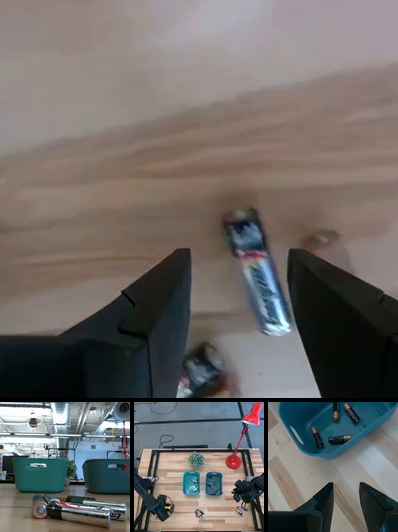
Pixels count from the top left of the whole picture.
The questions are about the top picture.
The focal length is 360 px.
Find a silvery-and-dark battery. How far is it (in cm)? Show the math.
Pixel: (258, 277)
Endpoints: (238, 211), (277, 335)
Size in the image = sqrt((277 - 238)^2 + (335 - 211)^2) = 130 px
Physical size: about 5.2 cm
Distance from the camera = focal length * physical size / size in the image = 360 * 5.2 / 130 = 14.4 cm
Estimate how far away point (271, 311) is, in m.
0.136
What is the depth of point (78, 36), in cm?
12.1
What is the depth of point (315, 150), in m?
0.126
